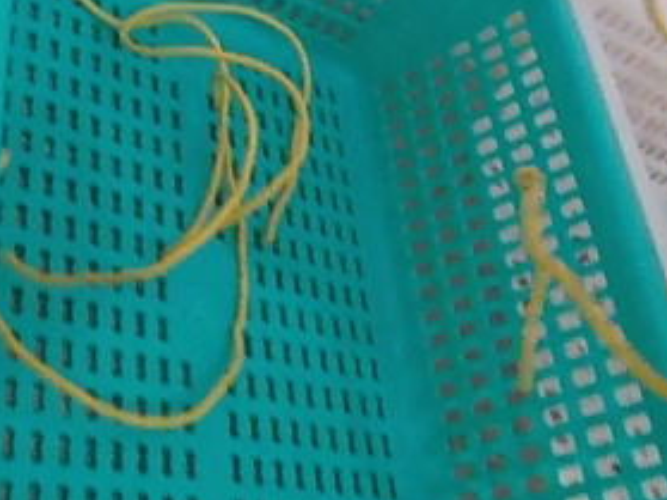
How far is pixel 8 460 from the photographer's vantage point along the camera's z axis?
0.886 ft

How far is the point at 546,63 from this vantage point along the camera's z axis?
39.9 centimetres

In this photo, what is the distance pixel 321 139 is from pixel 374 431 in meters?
0.13

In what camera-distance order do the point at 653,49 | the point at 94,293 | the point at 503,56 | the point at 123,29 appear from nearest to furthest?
the point at 94,293 → the point at 123,29 → the point at 503,56 → the point at 653,49

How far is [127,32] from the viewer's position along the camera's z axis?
1.183ft

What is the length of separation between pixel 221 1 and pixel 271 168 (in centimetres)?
8.0

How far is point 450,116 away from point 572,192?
0.237ft

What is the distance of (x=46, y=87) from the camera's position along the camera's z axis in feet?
1.10

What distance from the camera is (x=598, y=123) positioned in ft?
1.25

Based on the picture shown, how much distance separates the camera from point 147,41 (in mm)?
379

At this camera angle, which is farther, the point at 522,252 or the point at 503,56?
the point at 503,56

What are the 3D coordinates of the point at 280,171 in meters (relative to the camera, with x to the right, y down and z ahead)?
(-0.023, -0.034, 0.395)

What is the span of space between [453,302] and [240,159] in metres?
0.10

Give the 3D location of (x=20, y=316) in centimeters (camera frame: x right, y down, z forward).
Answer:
(-9.8, 2.1, 29.1)

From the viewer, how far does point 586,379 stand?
352mm

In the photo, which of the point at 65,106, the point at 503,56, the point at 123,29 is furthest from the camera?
the point at 503,56

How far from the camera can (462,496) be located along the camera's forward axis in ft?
1.21

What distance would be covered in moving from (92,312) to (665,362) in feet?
0.64

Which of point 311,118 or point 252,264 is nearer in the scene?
point 252,264

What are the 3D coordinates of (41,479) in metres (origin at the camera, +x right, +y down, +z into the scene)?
(-0.085, 0.067, 0.275)

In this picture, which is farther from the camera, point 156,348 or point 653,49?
point 653,49

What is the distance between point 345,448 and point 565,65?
0.18 meters

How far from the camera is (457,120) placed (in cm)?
41.8
